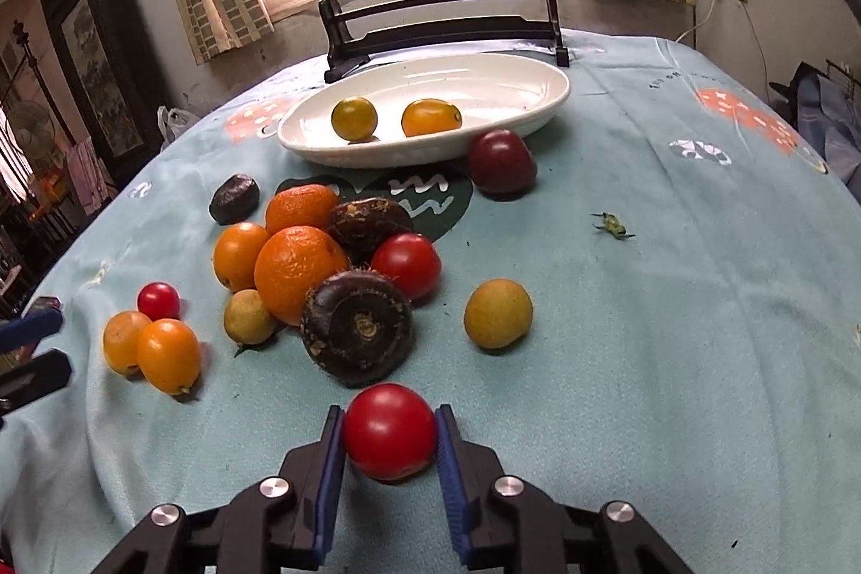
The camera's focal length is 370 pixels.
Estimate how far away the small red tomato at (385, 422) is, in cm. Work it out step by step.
Real size ≈ 3.0 cm
Opposite edges: (369, 387), (409, 475)
Size in the image = √((409 − 369)² + (475 − 387)²) = 97 px
Depth = focal length × real size ÷ size in the image = 370 × 3.0 ÷ 97 = 11.4 cm
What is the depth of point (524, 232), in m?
0.179
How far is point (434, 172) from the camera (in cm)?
23.4
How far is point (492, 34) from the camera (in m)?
0.417
